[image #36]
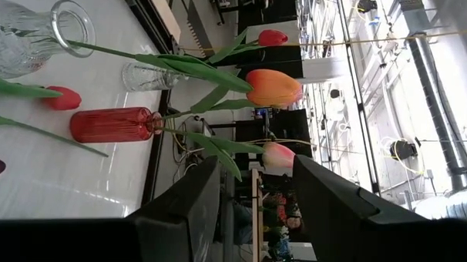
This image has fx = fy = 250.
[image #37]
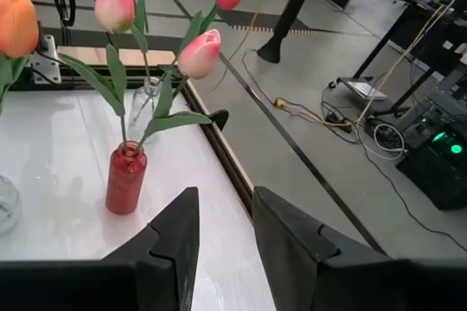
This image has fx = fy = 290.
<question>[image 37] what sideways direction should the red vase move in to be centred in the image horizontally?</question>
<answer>right</answer>
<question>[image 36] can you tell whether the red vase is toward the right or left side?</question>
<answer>left</answer>
